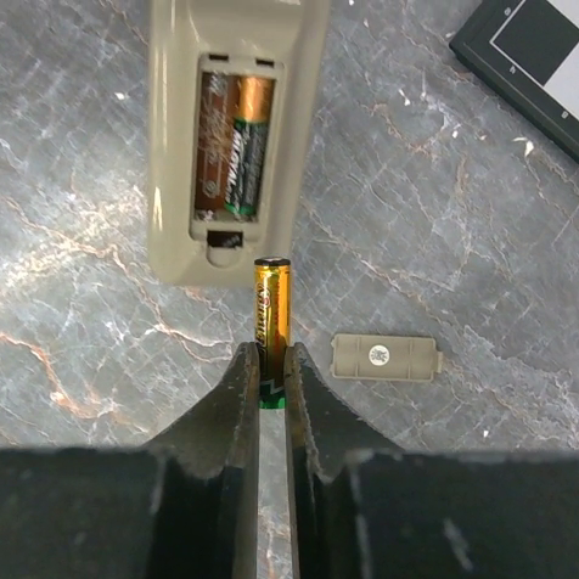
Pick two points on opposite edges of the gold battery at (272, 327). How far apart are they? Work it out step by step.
True size ~ 4.3 cm
Opposite edges: (272, 258), (272, 408)
Size in pixels = 408 - 258 = 150 px
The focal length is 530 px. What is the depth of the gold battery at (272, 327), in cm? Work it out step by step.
Depth = focal length * true size / size in pixels = 530 * 4.3 / 150 = 15.2 cm
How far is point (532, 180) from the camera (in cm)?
28.8
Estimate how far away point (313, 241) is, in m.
0.282
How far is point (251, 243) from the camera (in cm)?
17.5
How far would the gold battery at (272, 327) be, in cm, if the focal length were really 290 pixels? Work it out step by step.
Depth = focal length * true size / size in pixels = 290 * 4.3 / 150 = 8.3 cm
